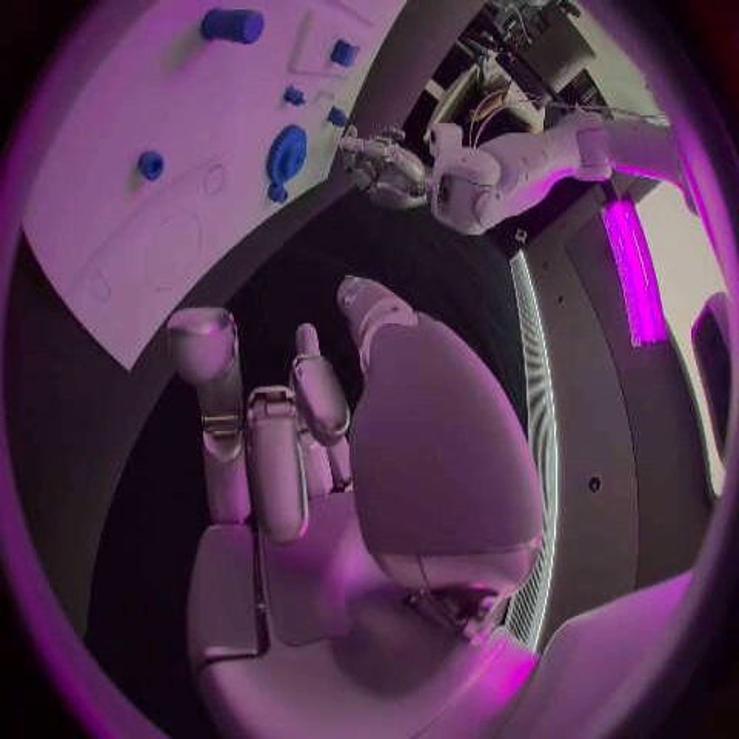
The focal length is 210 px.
| closer to viewer pixel (233, 280) vs pixel (314, 208) | pixel (233, 280) |
| closer to viewer pixel (203, 276) vs pixel (194, 213) | pixel (194, 213) |
| closer to viewer pixel (220, 296) vs pixel (234, 227) | pixel (234, 227) |
| pixel (321, 162) depth value | 28 cm |
| est. distance pixel (194, 213) to pixel (203, 276) | 8 cm |
